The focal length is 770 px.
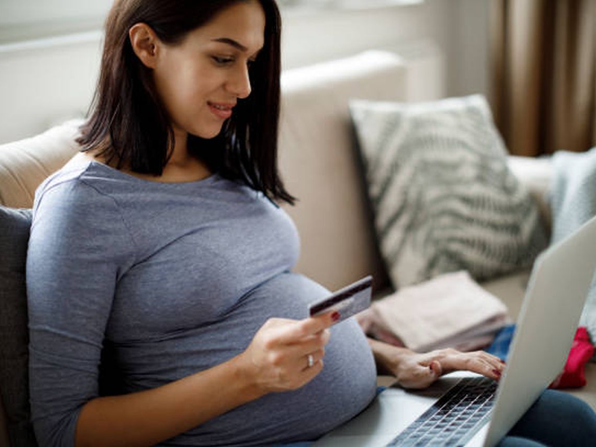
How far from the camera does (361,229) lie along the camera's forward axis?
1.90 meters

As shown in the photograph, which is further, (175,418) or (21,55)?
(21,55)

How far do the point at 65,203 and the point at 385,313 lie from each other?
2.63 ft

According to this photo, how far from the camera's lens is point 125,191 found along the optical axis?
3.61 ft

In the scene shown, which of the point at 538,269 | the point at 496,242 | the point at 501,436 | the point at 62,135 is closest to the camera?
the point at 538,269

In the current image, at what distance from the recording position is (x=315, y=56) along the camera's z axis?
2.49 metres

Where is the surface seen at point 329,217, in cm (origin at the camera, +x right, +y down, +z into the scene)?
(7, -1, 181)

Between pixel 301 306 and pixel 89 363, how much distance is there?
349 millimetres

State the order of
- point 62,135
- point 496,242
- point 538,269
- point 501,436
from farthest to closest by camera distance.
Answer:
point 496,242 → point 62,135 → point 501,436 → point 538,269

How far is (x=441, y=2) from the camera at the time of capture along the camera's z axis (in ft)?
10.2

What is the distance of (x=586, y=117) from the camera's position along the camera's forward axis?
281cm

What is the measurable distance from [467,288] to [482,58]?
5.74 feet

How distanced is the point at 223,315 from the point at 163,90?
1.15ft

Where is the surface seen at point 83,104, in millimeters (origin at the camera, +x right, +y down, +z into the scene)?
(-503, -279, 1806)

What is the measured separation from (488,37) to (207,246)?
2.20m

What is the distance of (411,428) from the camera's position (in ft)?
3.65

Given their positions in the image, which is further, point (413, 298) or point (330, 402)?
point (413, 298)

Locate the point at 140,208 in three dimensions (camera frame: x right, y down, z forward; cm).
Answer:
(-22, -2, 110)

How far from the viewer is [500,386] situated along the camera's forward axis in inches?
34.4

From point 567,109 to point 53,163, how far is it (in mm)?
2134

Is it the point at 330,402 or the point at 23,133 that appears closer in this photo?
the point at 330,402

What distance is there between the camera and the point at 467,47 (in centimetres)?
322

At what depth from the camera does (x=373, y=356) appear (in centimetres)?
133
